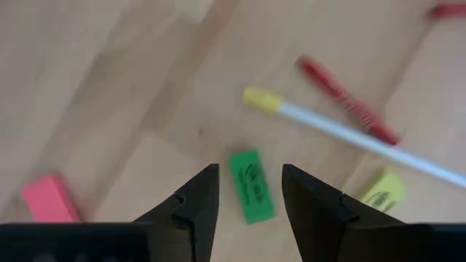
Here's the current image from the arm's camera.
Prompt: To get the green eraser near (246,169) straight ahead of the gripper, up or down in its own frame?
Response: Down

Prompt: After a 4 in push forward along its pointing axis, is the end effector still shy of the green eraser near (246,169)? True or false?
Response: False

